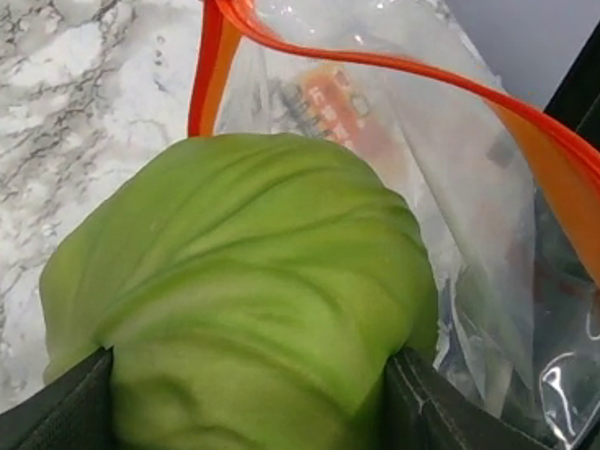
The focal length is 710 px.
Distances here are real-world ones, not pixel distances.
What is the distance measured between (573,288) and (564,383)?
0.049 ft

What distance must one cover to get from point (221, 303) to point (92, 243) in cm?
4.1

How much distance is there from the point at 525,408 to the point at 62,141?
340mm

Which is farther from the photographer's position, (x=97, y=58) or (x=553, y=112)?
(x=97, y=58)

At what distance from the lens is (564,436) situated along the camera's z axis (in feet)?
0.331

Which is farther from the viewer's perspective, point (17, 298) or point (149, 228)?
point (17, 298)

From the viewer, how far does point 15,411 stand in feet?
0.335

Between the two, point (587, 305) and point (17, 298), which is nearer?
point (587, 305)

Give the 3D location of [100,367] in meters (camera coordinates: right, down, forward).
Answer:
(-0.036, 0.026, 0.125)

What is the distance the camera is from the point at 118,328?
0.133 metres

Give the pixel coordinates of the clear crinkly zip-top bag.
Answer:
[437, 184]

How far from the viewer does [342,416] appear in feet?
0.402

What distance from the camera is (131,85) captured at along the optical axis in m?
0.440

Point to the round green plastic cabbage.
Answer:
(241, 265)

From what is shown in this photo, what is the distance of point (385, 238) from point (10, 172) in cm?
28.3

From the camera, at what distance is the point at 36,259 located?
0.359 meters

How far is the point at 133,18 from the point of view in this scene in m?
0.461

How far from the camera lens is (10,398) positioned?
1.063 feet

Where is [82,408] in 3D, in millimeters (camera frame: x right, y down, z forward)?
(-35, 29, 111)
